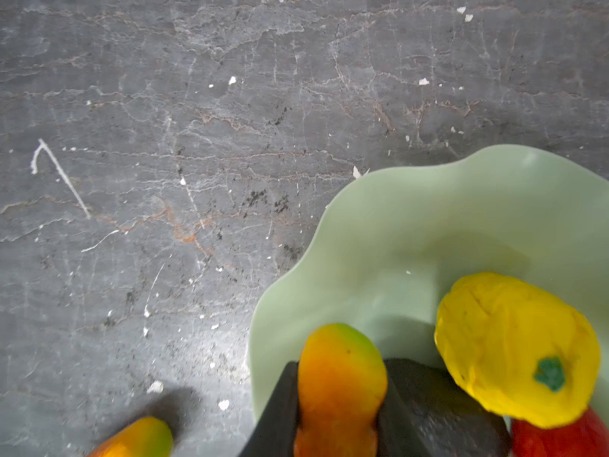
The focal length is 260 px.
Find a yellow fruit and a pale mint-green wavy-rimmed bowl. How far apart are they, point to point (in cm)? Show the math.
Yellow fruit: pixel (516, 343), depth ≈ 11.6 cm
Pale mint-green wavy-rimmed bowl: pixel (511, 211), depth ≈ 13.3 cm
Gap across the image ≈ 5.8 cm
Depth gap = 13.3 − 11.6 = 1.7 cm
Straight-line distance = √(gap across the image² + depth gap²) = √(5.8² + 1.7²) = 6.0 cm
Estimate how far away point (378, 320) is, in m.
0.17
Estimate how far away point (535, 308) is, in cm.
12.1
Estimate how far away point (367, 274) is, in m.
0.16
